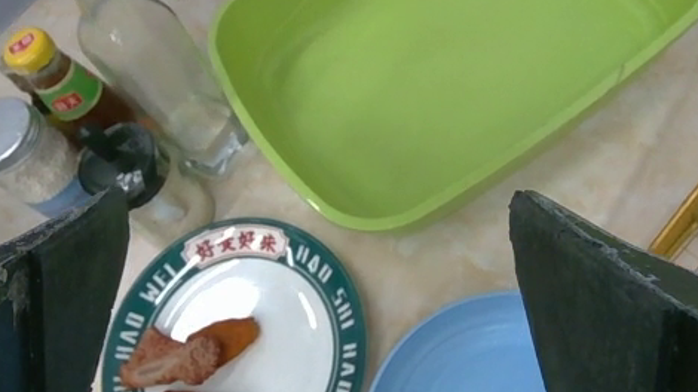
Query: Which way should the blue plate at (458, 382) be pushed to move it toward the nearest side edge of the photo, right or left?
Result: right
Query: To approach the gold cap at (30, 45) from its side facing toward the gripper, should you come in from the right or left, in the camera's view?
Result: right
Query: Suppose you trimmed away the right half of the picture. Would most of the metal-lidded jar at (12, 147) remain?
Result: yes
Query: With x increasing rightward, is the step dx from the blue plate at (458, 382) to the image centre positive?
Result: no
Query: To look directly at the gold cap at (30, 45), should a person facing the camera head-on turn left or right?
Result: right
